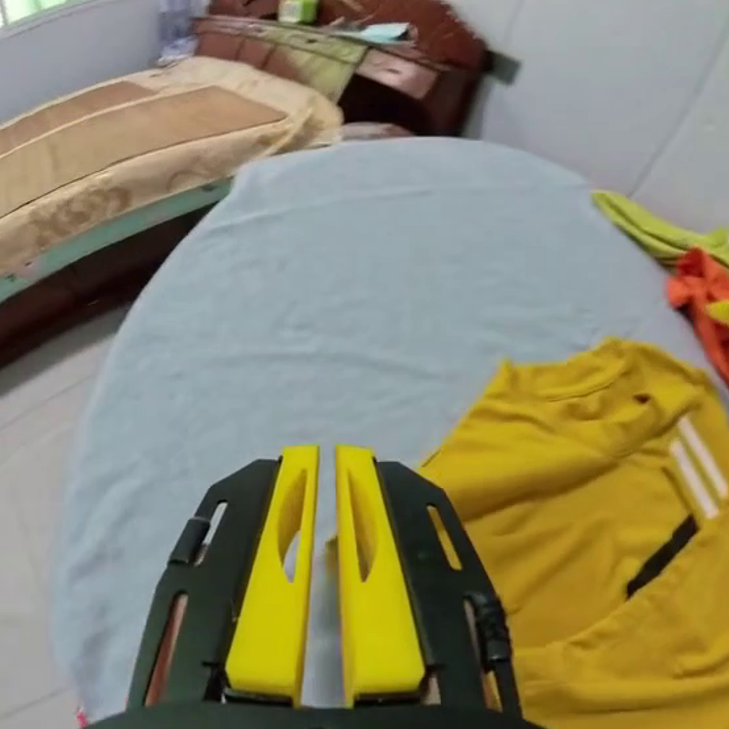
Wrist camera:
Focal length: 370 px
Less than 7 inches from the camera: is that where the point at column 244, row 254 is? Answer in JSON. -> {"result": false}
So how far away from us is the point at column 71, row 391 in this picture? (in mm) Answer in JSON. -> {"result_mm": 1103}
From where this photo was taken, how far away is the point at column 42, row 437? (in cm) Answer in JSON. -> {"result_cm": 97.1}
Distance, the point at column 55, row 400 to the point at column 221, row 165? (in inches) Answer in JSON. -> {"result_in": 41.6}
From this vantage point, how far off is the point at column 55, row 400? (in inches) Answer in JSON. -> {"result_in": 42.0}
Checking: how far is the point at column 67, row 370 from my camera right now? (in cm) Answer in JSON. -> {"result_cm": 115.3}
